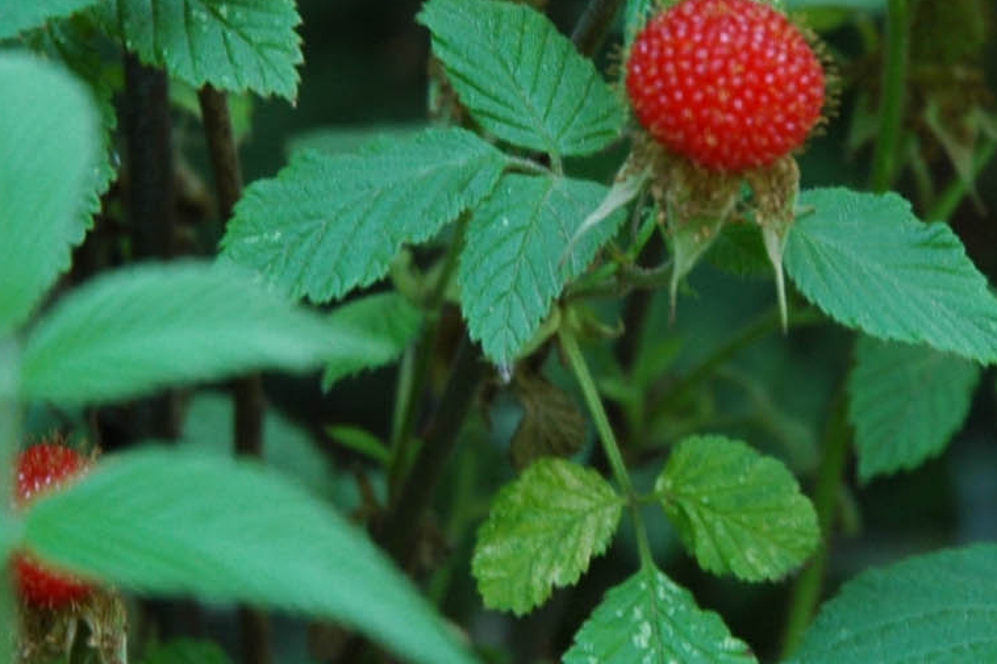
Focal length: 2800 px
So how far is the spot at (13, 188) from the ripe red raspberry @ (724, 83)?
0.070 m
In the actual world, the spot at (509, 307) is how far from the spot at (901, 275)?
0.037 m
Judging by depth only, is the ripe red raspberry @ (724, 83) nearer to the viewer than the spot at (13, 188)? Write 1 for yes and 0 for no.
0
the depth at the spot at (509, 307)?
0.256 m
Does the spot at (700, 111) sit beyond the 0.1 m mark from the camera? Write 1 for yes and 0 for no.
1
